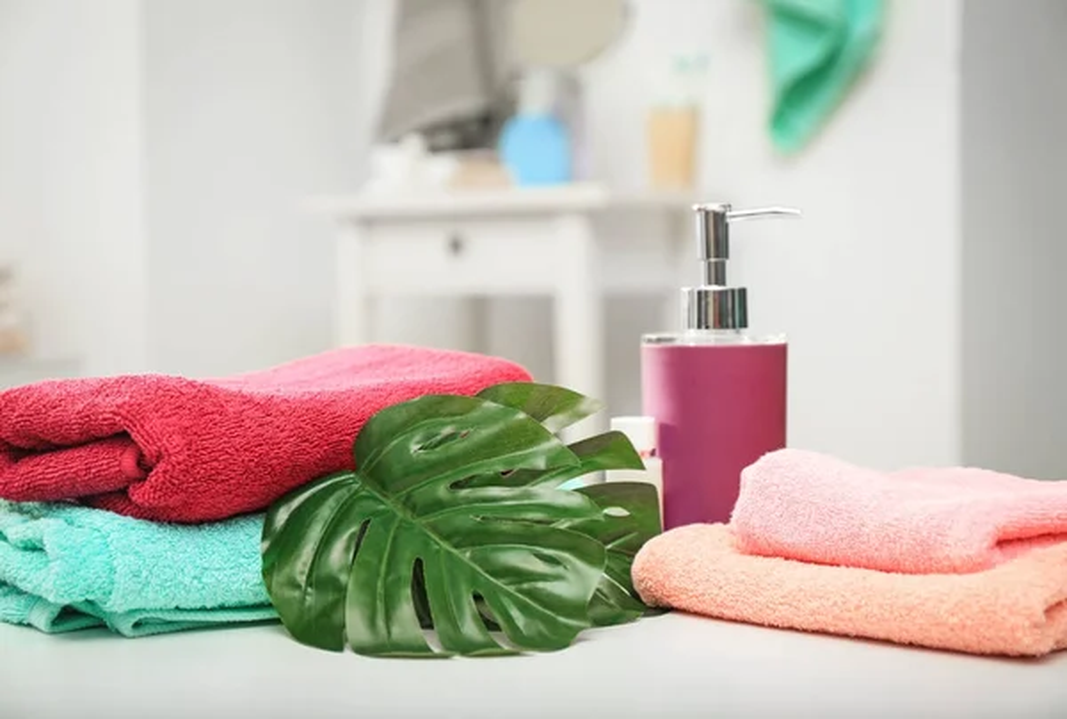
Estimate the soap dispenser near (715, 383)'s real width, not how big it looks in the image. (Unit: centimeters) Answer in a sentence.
Width-wise, the soap dispenser near (715, 383) comes in at 7.5 cm.
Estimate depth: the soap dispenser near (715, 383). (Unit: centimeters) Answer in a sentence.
In camera coordinates, the soap dispenser near (715, 383) has a depth of 108.2 cm.
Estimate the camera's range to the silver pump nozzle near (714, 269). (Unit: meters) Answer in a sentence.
Relative to the camera, the silver pump nozzle near (714, 269) sits at a depth of 1.101 m.
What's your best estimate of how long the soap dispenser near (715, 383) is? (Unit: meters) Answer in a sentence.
The longest visible dimension of the soap dispenser near (715, 383) is 0.170 m.
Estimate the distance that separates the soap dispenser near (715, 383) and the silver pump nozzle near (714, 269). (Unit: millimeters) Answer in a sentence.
The distance of the soap dispenser near (715, 383) from the silver pump nozzle near (714, 269) is about 64 mm.
